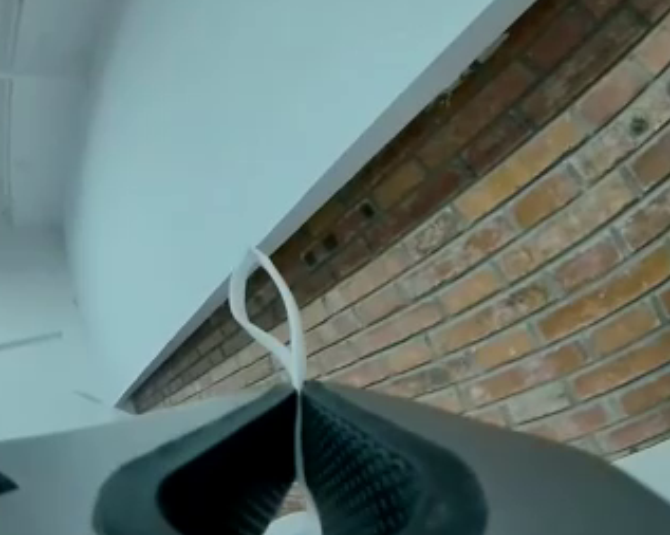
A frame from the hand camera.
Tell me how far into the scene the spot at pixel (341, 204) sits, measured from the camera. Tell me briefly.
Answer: About 66.6 centimetres.
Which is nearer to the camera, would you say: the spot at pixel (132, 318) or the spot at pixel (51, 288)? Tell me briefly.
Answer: Closer: the spot at pixel (132, 318)
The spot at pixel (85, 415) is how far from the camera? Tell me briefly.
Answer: Somewhere near 195.8 centimetres.
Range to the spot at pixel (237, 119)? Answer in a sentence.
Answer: Its depth is about 61.2 centimetres.
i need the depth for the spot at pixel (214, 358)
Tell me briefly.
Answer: Roughly 112.3 centimetres from the viewpoint.
